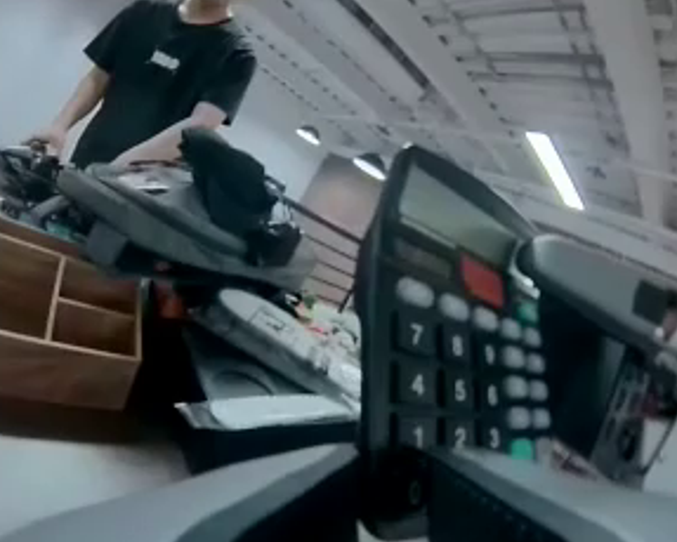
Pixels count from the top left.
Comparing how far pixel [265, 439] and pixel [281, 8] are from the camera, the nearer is pixel [265, 439].
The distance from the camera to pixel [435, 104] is 3.7 meters.
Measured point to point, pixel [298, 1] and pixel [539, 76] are 2.6 meters apart.
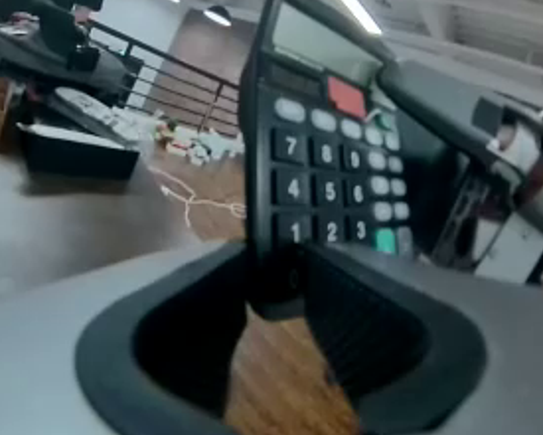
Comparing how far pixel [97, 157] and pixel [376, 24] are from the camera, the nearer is pixel [97, 157].
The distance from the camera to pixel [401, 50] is 3.5 meters.
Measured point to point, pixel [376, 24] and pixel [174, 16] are 3.9 meters apart.
